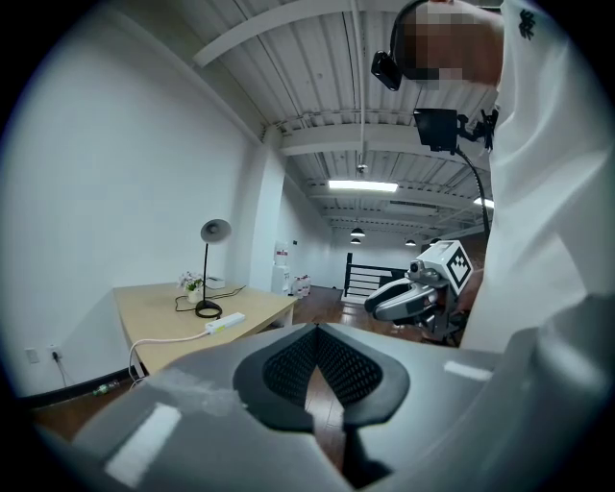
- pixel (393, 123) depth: 1.38 metres
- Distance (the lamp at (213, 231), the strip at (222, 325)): 0.44 metres
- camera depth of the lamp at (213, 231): 0.64 metres
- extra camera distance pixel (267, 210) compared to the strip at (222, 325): 1.27 metres
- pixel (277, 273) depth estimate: 2.20 metres
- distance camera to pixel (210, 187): 1.22 metres
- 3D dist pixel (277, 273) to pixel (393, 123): 2.69 metres
